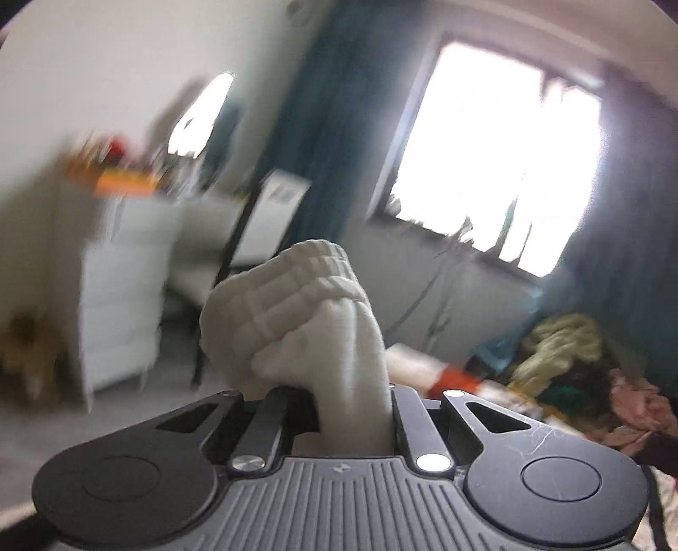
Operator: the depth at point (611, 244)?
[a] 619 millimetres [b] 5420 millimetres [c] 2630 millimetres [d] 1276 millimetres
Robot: d
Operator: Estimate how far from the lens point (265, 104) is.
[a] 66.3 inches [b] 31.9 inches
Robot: a
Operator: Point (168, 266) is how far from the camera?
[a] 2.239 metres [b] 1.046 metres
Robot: b
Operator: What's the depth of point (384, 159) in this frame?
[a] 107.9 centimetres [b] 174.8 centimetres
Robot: b
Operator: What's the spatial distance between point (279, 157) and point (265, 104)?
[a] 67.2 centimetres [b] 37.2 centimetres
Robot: b
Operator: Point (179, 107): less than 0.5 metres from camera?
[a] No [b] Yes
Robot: a
